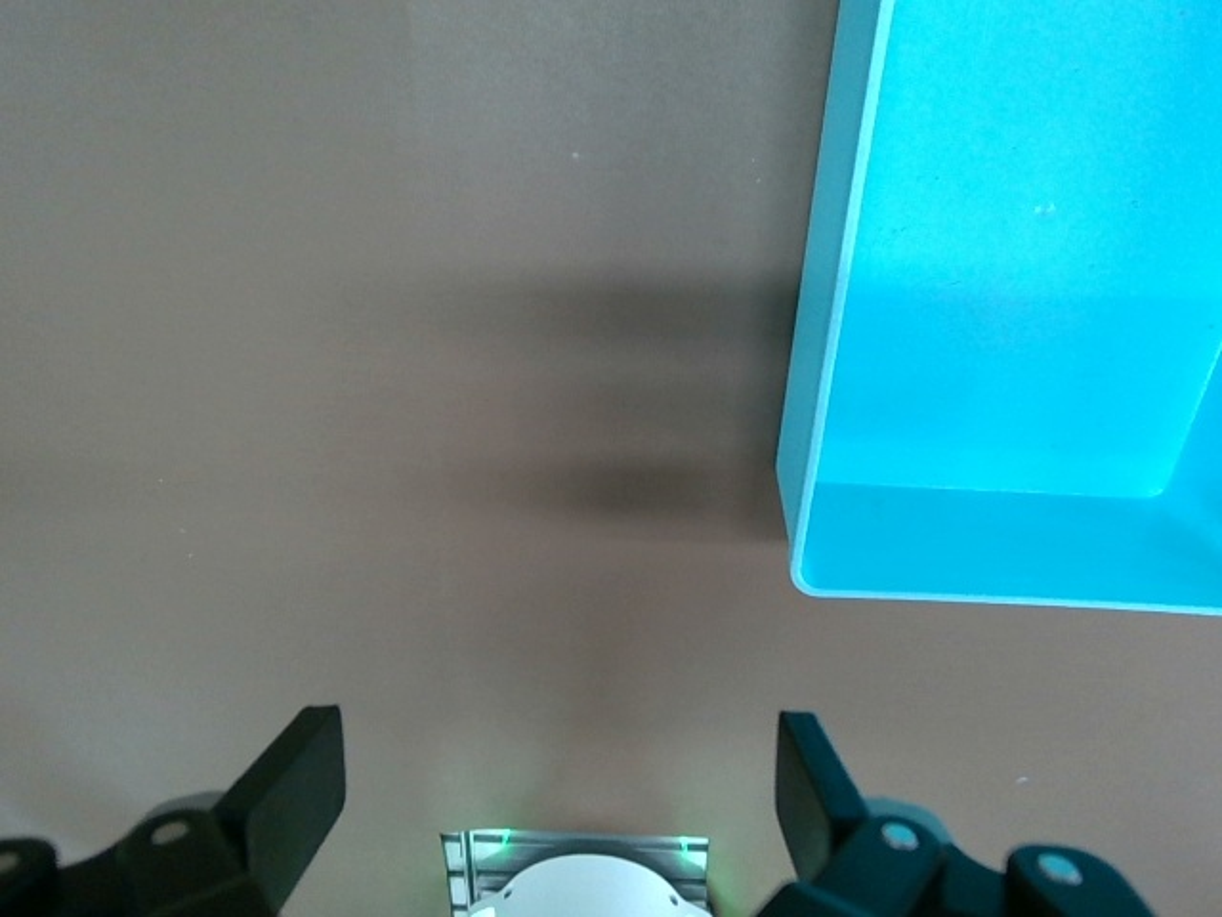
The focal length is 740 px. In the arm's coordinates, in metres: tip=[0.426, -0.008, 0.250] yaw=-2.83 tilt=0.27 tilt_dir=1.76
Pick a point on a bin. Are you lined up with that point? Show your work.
Bin: at (821, 383)
Where the gripper would land: (606, 393)
Offset right in the image ≈ 0.089 m
Offset up in the image ≈ 0.035 m
Image right, in the arm's axes = (cos(yaw), sin(yaw)) = (cos(-2.83), sin(-2.83)) = (-0.952, -0.307)
Image up, in the arm's axes = (-sin(yaw), cos(yaw)) = (0.307, -0.952)
Move = offset right · image right + offset up · image up = 0.089 · (-0.952, -0.307) + 0.035 · (0.307, -0.952) = (-0.074, -0.061) m
Goal = tip + move = (0.426, -0.008) + (-0.074, -0.061) = (0.352, -0.069) m
Length of the move = √((-0.074)² + (-0.061)²) = 0.096 m
Lined up (within 0.02 m)? 0.096 ≥ 0.02, so no
